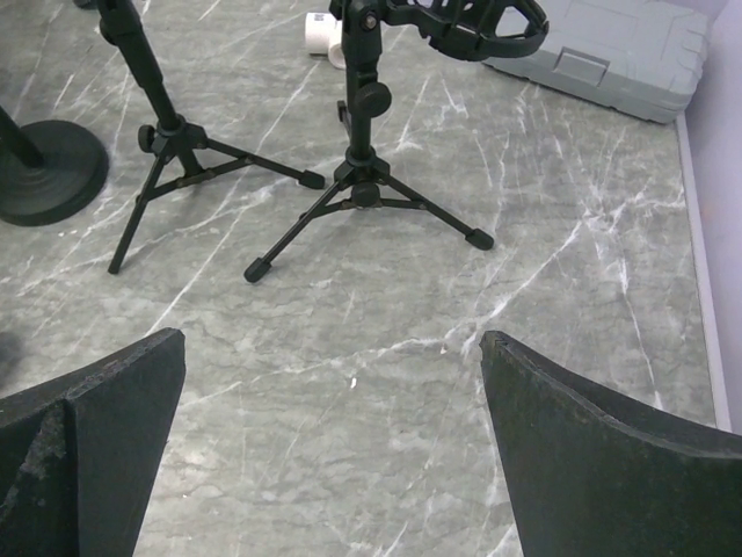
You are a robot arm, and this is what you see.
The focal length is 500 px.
Input: Is 80 cm more than the distance from the fingertips to the short round-base stand seen at 38,194? Write 1 for yes and 0 for no.
Output: 1
Input: What depth would a depth sensor at the camera report for the grey case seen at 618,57 in cm?
Output: 45.3 cm
Input: Relative to the gripper, how far over to the left or right is the grey case in cm?
Output: right: 24.8 cm
